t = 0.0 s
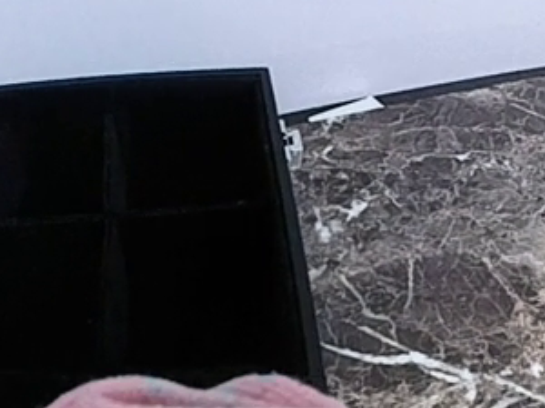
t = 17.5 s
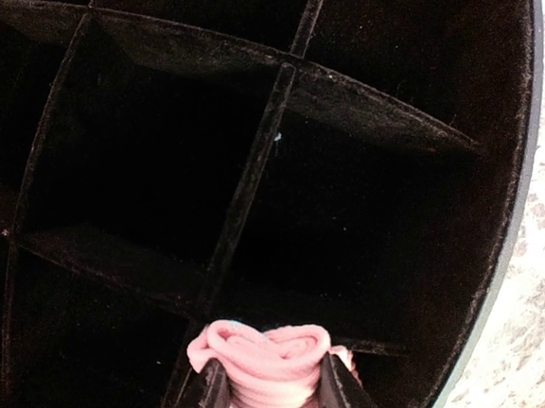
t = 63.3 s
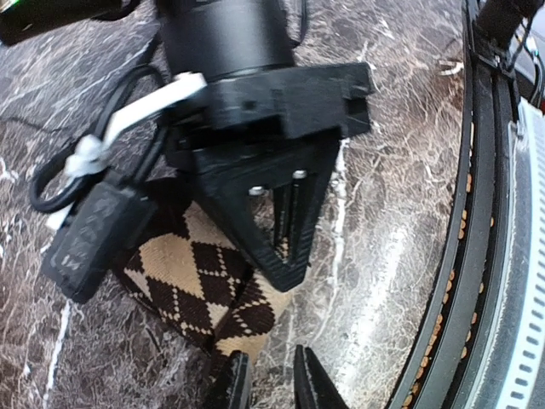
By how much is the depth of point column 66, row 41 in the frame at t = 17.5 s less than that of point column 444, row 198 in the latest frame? 6.7 centimeters
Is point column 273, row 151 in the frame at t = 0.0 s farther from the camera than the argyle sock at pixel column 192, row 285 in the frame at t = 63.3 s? Yes
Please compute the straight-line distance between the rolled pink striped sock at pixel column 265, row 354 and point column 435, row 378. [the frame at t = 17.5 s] 5.6 centimeters
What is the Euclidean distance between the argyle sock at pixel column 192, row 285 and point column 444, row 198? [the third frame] 18.9 centimeters
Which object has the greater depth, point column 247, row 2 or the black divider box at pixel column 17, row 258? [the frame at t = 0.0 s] Point column 247, row 2
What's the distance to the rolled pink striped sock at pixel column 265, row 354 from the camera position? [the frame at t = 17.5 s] 8.7 centimeters
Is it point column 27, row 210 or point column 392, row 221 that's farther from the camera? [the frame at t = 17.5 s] Point column 392, row 221
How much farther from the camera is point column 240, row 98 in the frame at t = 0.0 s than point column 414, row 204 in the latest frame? 14.8 centimeters
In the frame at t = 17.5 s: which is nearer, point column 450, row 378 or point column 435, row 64 Point column 450, row 378
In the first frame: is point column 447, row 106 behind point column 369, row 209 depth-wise Yes
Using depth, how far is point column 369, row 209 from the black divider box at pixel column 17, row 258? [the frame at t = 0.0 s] 20.5 centimeters
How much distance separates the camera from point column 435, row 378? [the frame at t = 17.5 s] 8.6 centimeters
